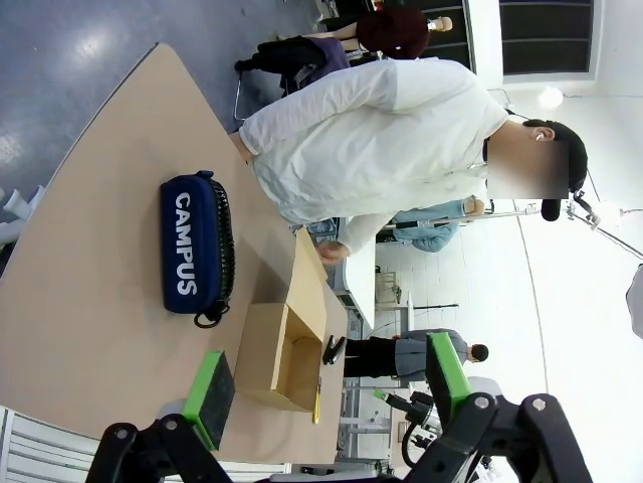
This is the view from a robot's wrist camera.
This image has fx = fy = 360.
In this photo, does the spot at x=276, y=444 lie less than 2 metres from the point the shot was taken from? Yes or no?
yes
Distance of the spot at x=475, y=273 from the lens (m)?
4.414 metres
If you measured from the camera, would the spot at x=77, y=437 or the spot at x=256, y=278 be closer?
the spot at x=77, y=437
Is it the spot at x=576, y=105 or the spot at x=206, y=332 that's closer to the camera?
the spot at x=206, y=332
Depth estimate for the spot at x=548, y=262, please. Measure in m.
4.098 metres
